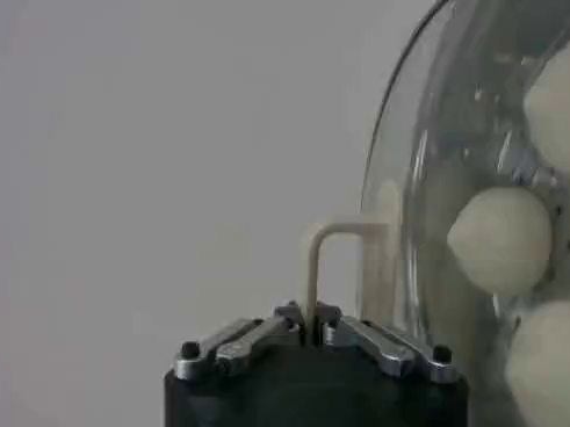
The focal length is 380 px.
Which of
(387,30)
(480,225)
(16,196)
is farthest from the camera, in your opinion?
(16,196)

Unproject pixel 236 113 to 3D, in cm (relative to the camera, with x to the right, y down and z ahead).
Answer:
(-5.8, -12.1, 46.2)

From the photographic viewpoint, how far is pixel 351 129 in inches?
18.29

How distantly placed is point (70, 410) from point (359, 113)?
1.749 feet

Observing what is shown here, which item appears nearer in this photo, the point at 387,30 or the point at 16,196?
the point at 387,30

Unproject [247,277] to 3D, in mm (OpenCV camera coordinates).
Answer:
(-47, 83, 493)

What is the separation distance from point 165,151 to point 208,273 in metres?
0.162

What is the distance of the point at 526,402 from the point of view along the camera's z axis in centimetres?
19.2

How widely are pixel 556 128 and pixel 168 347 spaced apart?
1.555ft

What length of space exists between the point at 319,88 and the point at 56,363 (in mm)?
489

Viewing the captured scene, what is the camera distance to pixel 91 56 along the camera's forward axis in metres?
0.458

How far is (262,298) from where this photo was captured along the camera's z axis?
1.626 ft

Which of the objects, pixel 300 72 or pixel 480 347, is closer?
pixel 480 347

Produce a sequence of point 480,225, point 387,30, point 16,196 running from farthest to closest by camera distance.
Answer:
point 16,196 → point 387,30 → point 480,225

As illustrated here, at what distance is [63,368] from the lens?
501mm

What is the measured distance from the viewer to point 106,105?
467mm

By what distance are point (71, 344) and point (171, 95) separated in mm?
347

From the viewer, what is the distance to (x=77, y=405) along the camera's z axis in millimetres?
500

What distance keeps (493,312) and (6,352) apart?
57.8cm

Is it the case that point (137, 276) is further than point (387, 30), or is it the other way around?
point (137, 276)

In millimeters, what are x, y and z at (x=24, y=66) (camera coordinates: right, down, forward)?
(-315, -178, 462)

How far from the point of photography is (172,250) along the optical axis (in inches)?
19.31

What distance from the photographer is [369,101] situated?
45.9 centimetres
